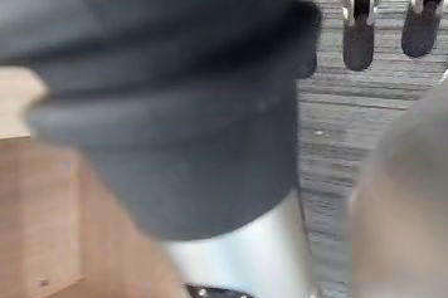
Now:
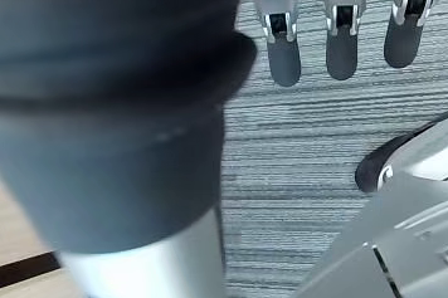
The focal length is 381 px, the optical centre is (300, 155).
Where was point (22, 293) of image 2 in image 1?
hidden
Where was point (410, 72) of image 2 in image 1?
out of view
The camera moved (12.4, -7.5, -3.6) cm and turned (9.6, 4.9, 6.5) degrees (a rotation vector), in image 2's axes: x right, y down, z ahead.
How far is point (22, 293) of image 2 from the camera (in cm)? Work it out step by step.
In image 1: hidden, so can't triangulate
Depth ≈ 50.2 cm
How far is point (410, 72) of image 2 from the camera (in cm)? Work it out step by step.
In image 1: out of view, so can't triangulate
Depth ≈ 58.2 cm
